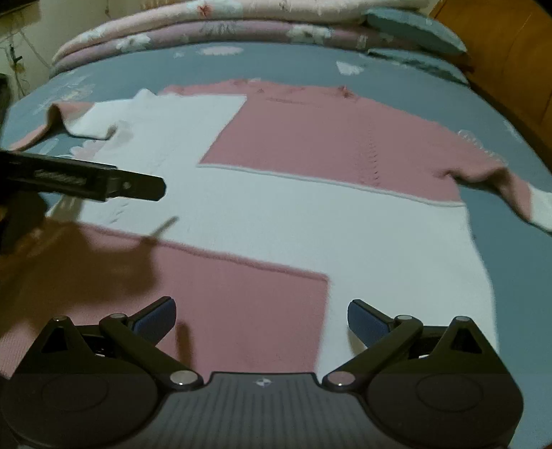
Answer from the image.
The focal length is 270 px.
Query: Tell me which of the spot at pixel (468, 176) and the spot at pixel (274, 250) is more distant from the lens.
Result: The spot at pixel (468, 176).
Query: Is the spot at pixel (217, 226) more remote from the camera than the spot at pixel (358, 370)?
Result: Yes.
Query: Please report the distance between the lens and the spot at pixel (279, 234). Round it.
Result: 21 cm.
Query: Can you tell if the spot at pixel (203, 236) is more than 10 cm away from the camera?
Result: Yes.
Query: For this image, determine the depth of the spot at pixel (437, 258). Round it.
Result: 19 cm.
Query: distance the spot at pixel (437, 258) and the spot at pixel (358, 370)
Round it.
Result: 18 cm.
